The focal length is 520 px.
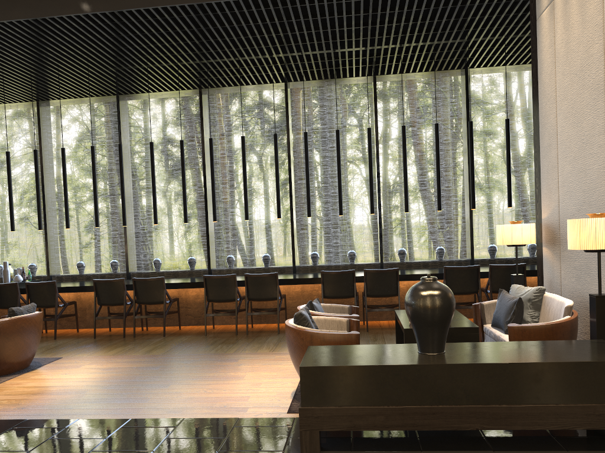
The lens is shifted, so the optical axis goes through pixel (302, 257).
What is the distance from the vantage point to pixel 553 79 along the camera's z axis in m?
4.93

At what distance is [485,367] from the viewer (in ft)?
9.67

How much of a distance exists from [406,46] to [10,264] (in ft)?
23.7

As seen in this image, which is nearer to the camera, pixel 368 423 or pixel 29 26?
pixel 368 423

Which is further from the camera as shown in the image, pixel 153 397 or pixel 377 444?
pixel 153 397

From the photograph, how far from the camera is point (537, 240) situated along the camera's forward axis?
5.50 m

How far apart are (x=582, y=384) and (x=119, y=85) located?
27.1 feet

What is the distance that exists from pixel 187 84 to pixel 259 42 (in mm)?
1705

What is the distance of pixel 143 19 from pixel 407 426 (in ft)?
18.2

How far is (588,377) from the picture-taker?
2893mm

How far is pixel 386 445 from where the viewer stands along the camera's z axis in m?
3.13

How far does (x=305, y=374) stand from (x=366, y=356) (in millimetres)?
423

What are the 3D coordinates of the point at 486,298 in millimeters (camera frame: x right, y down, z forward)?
(2653, 597, 7541)

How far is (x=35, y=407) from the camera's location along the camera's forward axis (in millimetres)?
4208

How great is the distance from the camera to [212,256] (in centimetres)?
923

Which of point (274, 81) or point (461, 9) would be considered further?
point (274, 81)

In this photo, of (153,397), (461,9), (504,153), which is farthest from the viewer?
(504,153)

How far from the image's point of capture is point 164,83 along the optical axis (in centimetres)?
882

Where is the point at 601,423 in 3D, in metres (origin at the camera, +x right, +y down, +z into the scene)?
(1.64, 0.92, 2.88)

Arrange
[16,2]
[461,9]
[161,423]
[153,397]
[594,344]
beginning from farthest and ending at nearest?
1. [461,9]
2. [16,2]
3. [153,397]
4. [161,423]
5. [594,344]

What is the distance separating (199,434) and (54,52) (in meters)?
5.98

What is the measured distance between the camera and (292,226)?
8998mm

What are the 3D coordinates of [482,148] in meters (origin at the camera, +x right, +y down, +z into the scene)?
(3.00, -1.80, 8.68)
